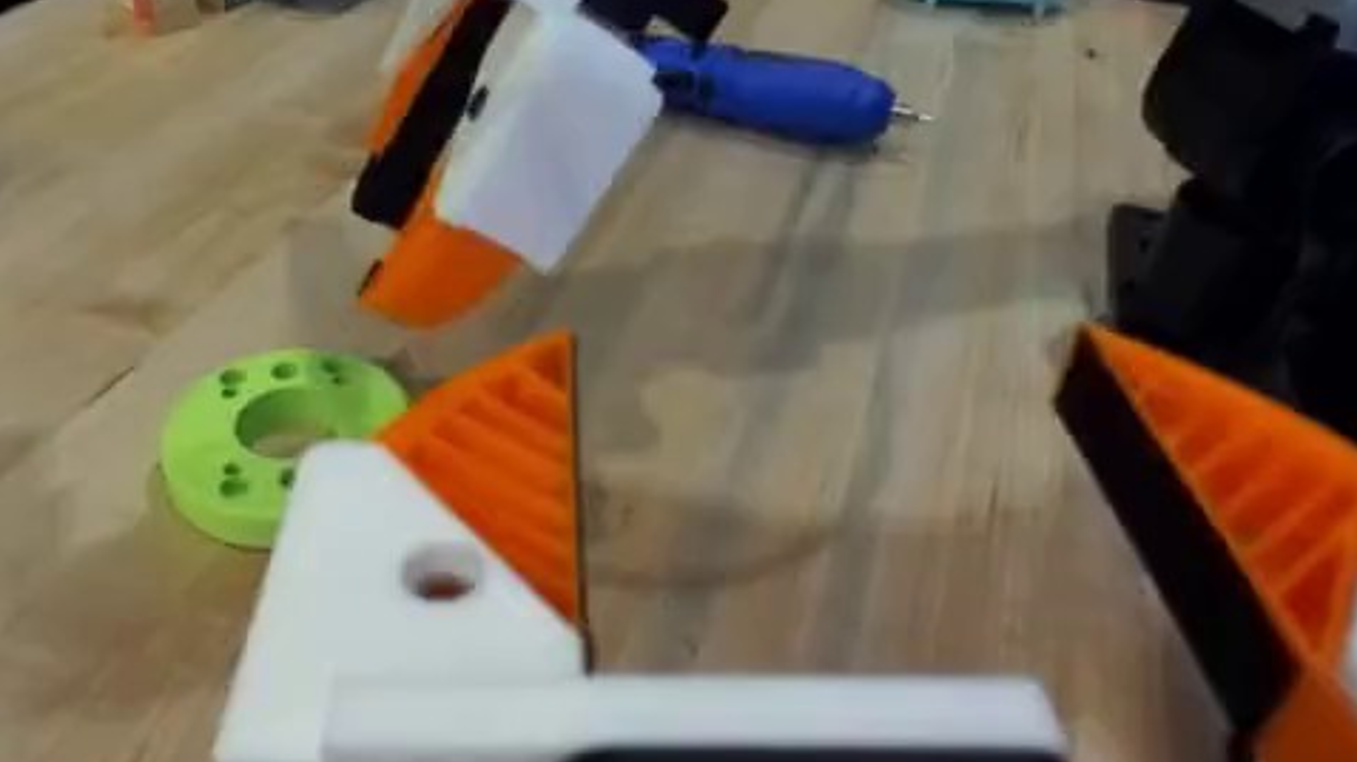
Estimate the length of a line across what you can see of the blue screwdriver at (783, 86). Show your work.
Physical size ~ 4.5 cm
Endpoints: (776, 134), (789, 55)
Apparent size = sqrt((789 - 776)**2 + (134 - 55)**2) = 80 px
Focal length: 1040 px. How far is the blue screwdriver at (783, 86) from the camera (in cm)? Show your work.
Distance = focal length * physical size / apparent size = 1040 * 4.5 / 80 = 58.5 cm
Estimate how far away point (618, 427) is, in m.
0.408
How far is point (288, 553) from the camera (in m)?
0.132
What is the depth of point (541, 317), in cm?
46.0
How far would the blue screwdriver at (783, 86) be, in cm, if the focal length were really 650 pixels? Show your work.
Distance = focal length * physical size / apparent size = 650 * 4.5 / 80 = 36.6 cm
